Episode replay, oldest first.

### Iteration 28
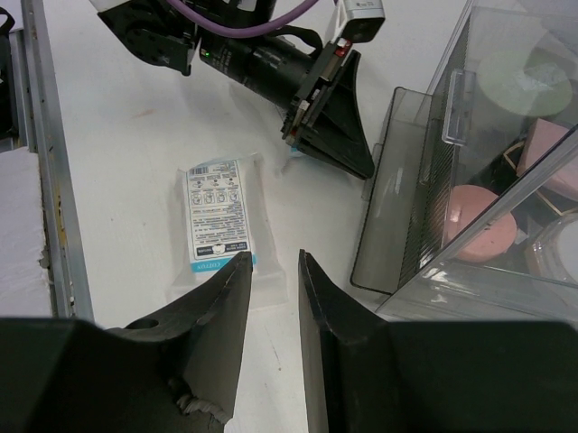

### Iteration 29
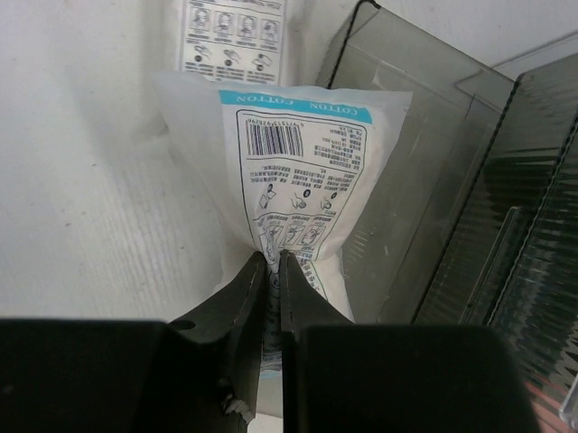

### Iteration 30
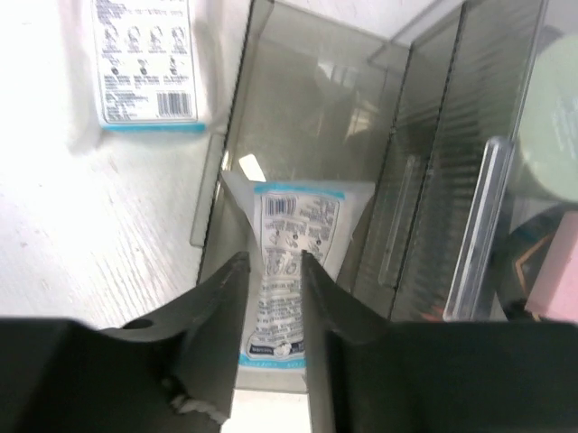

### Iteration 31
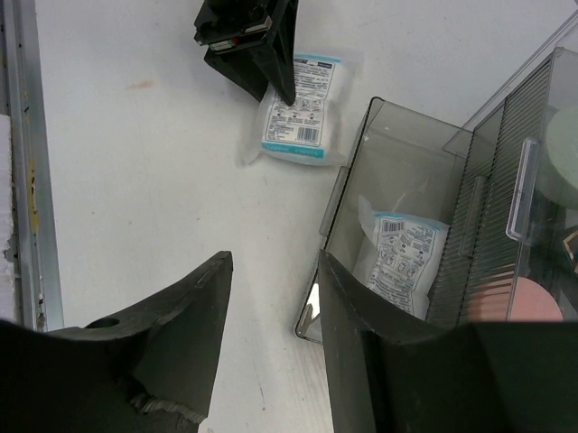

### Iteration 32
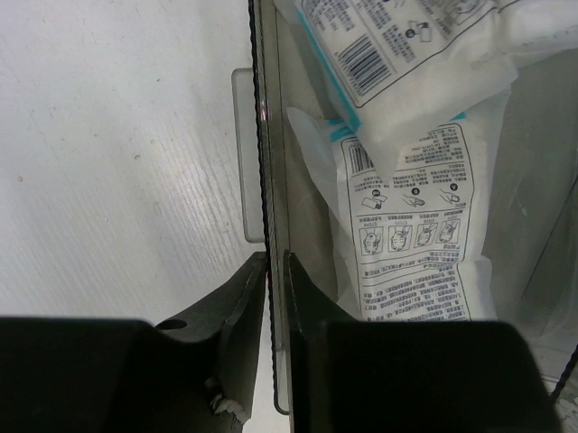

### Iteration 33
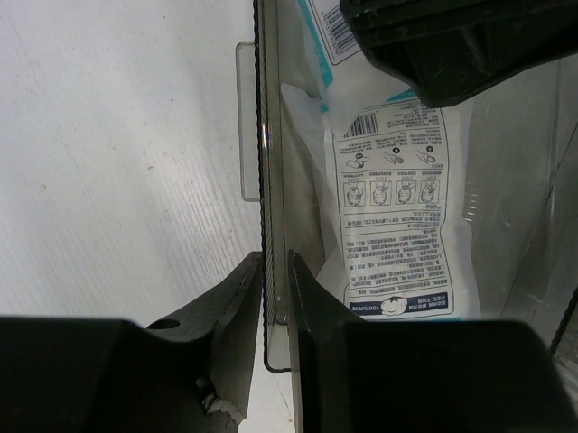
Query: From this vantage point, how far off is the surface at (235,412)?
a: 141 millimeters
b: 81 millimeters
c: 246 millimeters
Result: b
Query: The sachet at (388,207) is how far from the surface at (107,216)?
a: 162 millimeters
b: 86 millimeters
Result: a
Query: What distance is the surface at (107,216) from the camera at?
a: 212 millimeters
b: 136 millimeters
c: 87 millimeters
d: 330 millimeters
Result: a
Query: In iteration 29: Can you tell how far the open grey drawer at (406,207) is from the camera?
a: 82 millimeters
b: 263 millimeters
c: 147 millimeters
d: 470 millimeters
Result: b
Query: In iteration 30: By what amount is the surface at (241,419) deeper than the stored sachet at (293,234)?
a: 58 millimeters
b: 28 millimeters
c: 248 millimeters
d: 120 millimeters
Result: a
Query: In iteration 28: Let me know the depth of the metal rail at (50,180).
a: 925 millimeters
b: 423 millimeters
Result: b
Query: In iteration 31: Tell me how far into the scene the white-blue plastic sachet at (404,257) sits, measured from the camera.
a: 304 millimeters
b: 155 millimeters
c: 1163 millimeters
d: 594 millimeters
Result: a
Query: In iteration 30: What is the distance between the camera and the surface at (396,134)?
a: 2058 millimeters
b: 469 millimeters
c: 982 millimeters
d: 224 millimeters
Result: d
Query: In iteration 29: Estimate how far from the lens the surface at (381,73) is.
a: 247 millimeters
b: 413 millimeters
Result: a
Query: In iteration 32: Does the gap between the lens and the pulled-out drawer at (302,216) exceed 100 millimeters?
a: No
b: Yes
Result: b
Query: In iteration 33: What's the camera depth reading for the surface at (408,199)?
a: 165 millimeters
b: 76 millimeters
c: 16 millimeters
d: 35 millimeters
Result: a
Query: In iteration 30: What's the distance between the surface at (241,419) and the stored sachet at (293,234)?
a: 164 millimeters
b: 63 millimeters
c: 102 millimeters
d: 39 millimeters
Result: a
